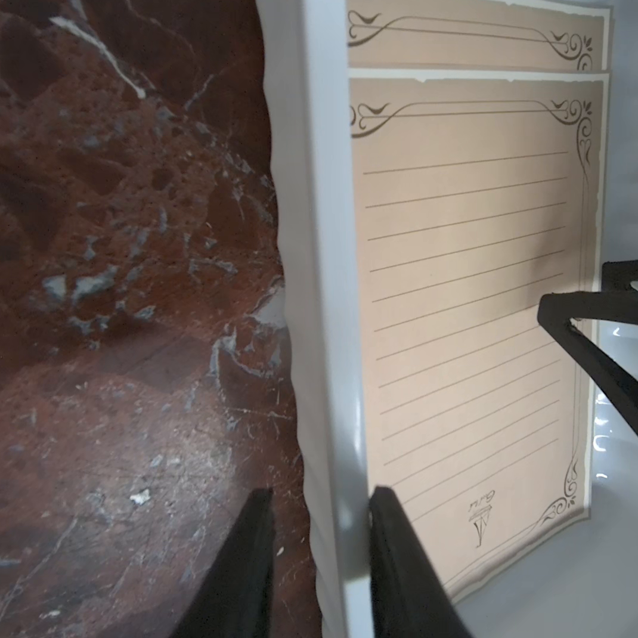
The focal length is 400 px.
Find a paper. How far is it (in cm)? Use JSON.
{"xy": [477, 151], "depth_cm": 17.5}
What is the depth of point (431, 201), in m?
0.168
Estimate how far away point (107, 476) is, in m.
0.132
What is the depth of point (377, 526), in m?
0.082
